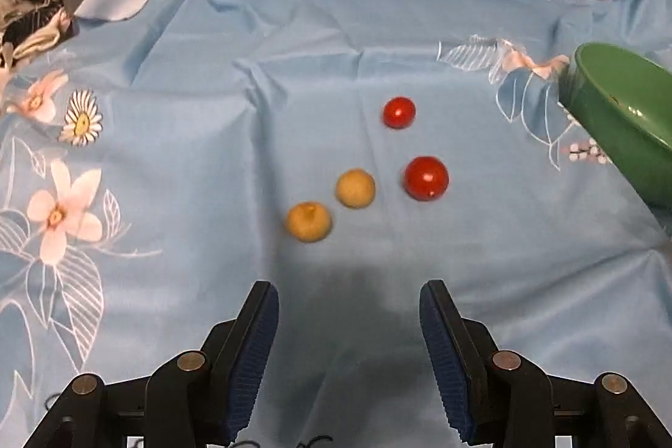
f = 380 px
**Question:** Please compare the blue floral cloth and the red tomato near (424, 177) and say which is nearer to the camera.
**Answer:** the red tomato

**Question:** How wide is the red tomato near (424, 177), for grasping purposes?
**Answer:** approximately 1.2 inches

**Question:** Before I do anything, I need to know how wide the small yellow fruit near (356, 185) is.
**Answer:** approximately 1.0 inches

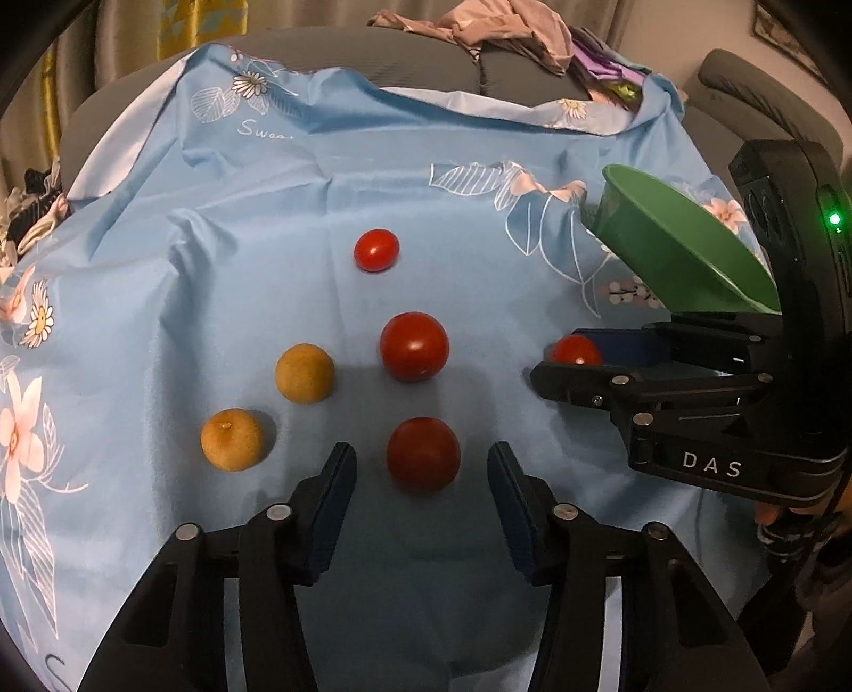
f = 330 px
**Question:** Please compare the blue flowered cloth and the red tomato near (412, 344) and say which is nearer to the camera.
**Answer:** the red tomato

